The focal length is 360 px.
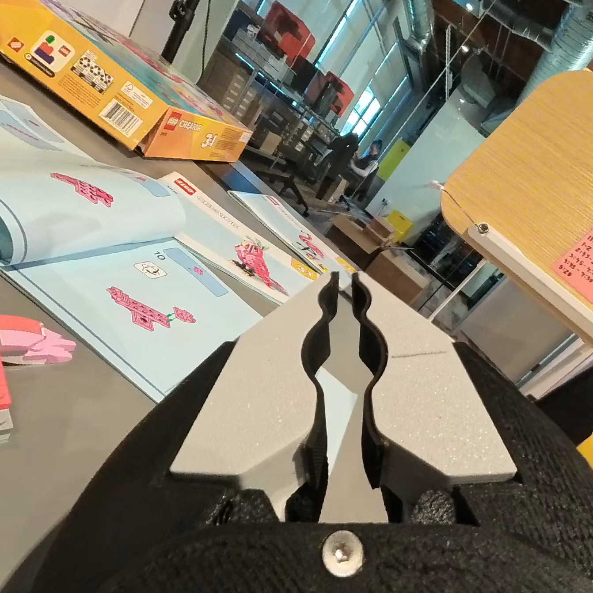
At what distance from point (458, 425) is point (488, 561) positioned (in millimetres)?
26

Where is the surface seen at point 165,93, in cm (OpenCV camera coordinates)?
(-13.3, -21.6, 41.5)

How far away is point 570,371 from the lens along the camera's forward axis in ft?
10.843

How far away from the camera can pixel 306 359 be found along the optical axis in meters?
0.092

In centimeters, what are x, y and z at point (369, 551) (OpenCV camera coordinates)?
(1.1, 3.6, 4.8)

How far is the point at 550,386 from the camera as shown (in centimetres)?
346.5

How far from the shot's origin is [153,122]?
381 millimetres

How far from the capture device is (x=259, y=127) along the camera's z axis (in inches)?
163.32

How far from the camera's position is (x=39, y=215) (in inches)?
7.67

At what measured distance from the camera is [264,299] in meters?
0.318

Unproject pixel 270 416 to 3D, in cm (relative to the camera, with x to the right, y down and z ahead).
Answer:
(-0.5, 2.6, 7.6)

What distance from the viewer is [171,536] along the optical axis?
0.058m

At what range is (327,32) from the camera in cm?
487.6
